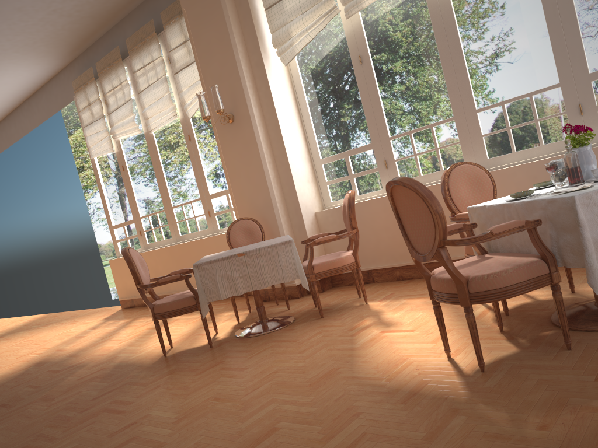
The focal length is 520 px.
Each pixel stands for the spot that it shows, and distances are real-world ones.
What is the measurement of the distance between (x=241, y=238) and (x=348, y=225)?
1337 millimetres

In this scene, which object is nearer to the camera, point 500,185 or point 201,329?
point 500,185

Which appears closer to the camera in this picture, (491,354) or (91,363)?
(491,354)

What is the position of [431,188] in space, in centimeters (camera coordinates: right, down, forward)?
(113, -36, 444)

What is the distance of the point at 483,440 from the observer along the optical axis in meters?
1.74

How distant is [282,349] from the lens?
11.4ft

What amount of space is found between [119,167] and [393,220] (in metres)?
4.76

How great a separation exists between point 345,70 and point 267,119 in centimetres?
91

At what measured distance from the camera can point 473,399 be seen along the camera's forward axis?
6.74 feet

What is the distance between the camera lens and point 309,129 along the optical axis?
534cm

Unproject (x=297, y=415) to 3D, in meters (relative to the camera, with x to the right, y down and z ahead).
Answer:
(-0.01, 0.83, 2.33)

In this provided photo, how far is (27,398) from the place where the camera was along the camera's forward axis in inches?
155

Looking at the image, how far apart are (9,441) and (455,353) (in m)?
2.57

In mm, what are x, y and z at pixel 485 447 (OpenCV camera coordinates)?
(610, 710, 1694)

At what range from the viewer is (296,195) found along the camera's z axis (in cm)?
516

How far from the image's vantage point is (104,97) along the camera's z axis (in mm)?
7568

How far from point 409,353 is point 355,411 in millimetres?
673

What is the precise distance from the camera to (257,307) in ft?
14.0

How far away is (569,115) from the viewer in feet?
12.4

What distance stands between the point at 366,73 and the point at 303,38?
0.69 m

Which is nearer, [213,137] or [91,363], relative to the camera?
[91,363]

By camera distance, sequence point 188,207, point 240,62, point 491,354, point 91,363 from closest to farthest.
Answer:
point 491,354, point 91,363, point 240,62, point 188,207

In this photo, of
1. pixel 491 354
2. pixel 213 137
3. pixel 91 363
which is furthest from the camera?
pixel 213 137
